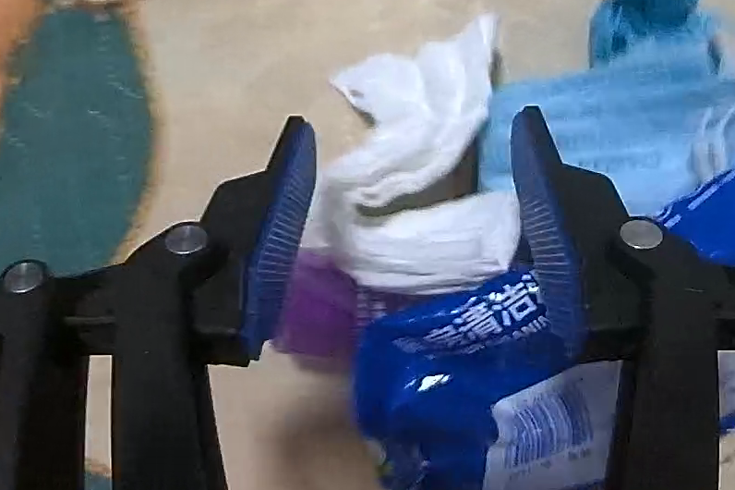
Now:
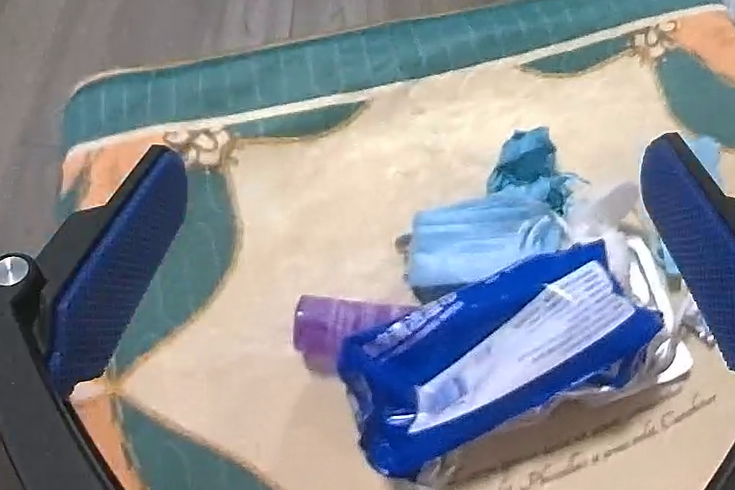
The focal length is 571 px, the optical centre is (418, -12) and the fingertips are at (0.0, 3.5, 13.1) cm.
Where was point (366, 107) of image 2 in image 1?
out of view
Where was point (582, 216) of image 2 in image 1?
out of view
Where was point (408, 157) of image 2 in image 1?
out of view
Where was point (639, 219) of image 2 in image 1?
out of view
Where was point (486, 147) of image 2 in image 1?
out of view
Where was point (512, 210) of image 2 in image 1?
[675, 89]
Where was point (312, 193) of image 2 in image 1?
[285, 46]
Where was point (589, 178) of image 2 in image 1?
out of view
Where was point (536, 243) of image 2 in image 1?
[723, 151]
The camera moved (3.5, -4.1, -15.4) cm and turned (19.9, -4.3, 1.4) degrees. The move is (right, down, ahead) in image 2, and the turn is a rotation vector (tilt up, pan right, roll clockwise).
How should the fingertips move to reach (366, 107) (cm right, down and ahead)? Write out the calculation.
Same point in image 1: out of view, so can't triangulate
Estimated depth ≈ 36.6 cm
Right of the camera = (x - centre x) · depth / focal length = (366 - 418) · 36.6 / 571 = -3.3 cm
Down from the camera = (y - centre y) · depth / focal length = (107 - (-12)) · 36.6 / 571 = 7.6 cm
Offset = (right, down, depth) - fingertips = (-3.3, 7.6, 36.6) - (0.0, 3.5, 13.1) = (-3.3, 4.1, 23.5) cm
Would the fingertips close on that exact spot? no
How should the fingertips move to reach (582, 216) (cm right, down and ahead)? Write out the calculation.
Same point in image 1: out of view, so can't triangulate
Estimated depth ≈ 28.4 cm
Right of the camera ≈ 8.9 cm
Down from the camera ≈ 12.4 cm
Offset = (right, down, depth) - fingertips = (8.9, 12.4, 28.4) - (0.0, 3.5, 13.1) = (8.9, 8.9, 15.3) cm
Would the fingertips close on that exact spot? no
